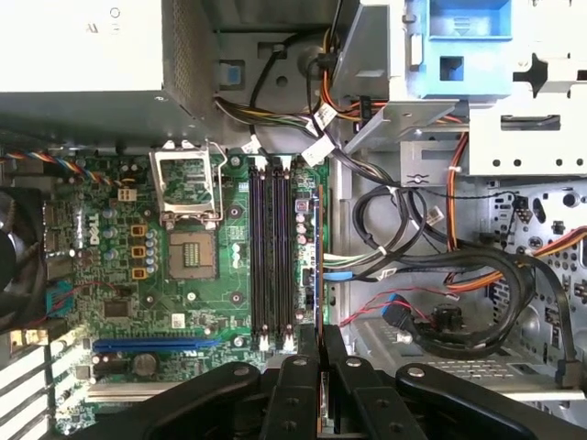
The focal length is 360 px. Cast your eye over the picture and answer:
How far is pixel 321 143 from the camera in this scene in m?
0.283

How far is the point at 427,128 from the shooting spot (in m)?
0.223

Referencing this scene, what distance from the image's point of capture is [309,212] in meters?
0.309

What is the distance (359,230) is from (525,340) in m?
0.156

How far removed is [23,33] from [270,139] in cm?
18.7

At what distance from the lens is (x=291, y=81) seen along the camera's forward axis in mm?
319

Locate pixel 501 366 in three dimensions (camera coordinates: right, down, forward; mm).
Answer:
(132, 91, 228)

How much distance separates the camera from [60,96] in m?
0.174

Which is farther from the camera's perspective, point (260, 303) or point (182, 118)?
point (260, 303)

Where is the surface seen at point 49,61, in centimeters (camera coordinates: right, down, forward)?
(-11.3, -7.5, 16.6)

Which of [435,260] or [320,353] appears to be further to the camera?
[435,260]

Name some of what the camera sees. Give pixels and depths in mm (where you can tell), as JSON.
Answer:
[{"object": "fan", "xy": [14, 258], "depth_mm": 234}, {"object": "ram", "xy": [318, 266]}, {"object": "processor socket", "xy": [188, 248], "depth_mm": 312}]

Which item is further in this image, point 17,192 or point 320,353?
point 17,192

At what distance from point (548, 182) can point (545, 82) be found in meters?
0.115

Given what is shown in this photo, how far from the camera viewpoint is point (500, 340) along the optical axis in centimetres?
23.4

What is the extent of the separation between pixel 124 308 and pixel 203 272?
76 mm

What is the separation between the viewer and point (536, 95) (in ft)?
0.558

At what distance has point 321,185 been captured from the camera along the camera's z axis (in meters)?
0.303
